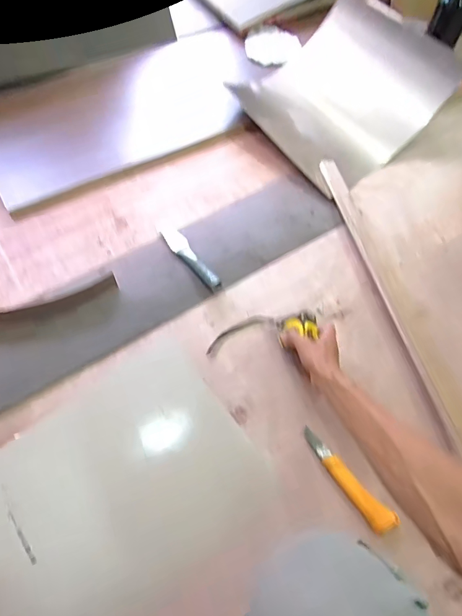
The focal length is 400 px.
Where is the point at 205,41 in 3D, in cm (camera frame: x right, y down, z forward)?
(-7.7, -80.0, 119.1)

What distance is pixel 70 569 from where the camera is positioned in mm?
566

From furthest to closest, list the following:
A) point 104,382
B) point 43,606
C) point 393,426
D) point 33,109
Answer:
point 33,109 > point 104,382 > point 43,606 > point 393,426

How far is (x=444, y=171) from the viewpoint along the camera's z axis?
0.949m

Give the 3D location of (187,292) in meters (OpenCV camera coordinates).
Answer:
(-0.085, -0.031, 0.787)

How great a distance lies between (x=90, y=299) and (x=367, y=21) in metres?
1.003

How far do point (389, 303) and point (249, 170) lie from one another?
0.442m

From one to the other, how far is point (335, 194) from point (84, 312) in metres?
0.600

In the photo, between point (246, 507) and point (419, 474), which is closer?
point (419, 474)

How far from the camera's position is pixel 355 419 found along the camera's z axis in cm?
52.6

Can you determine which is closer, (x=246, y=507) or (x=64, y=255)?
(x=246, y=507)

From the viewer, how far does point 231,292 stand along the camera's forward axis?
796 mm

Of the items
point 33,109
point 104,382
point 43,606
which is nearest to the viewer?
point 43,606

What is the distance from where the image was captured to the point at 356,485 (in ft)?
2.038

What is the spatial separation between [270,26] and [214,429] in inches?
45.94

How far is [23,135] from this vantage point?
39.88 inches

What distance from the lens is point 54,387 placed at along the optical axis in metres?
0.691

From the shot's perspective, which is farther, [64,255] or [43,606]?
[64,255]

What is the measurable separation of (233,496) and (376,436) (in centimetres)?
26.5

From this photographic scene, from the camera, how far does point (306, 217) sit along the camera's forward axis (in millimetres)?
899

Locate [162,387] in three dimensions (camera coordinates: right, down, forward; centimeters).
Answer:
(-11.9, 13.8, 69.2)

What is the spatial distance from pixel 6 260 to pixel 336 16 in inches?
41.10

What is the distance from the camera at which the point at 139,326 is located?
74.7cm
